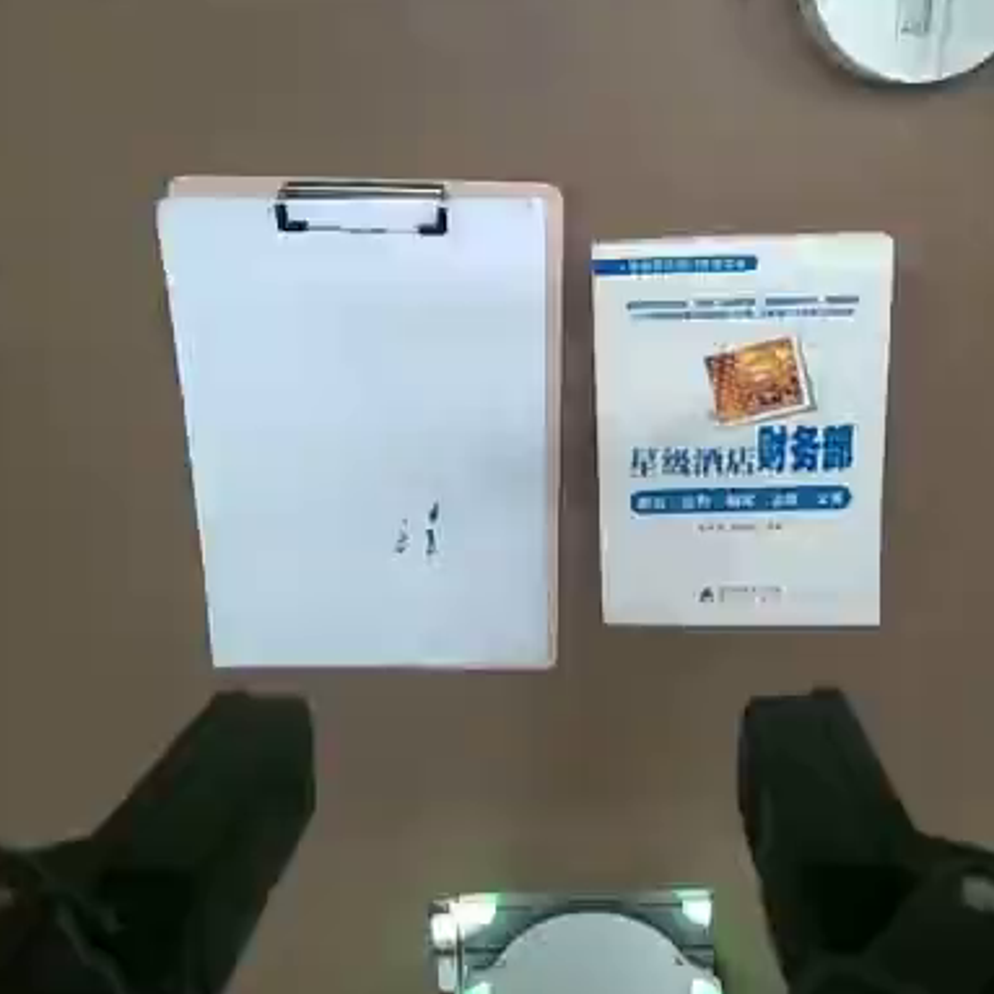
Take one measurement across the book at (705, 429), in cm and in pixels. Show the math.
Physical span ≈ 16.9 cm
Edges: (598, 429), (883, 429)
Apparent span = 883 − 598 = 285 px
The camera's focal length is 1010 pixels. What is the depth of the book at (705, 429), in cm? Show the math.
Distance = focal length × physical span ÷ apparent span = 1010 × 16.9 ÷ 285 = 59.9 cm
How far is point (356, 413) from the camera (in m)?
0.60
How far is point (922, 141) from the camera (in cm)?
56.2
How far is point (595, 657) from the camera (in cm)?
65.7
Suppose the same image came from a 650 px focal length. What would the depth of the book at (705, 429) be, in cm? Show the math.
Distance = focal length × physical span ÷ apparent span = 650 × 16.9 ÷ 285 = 38.5 cm
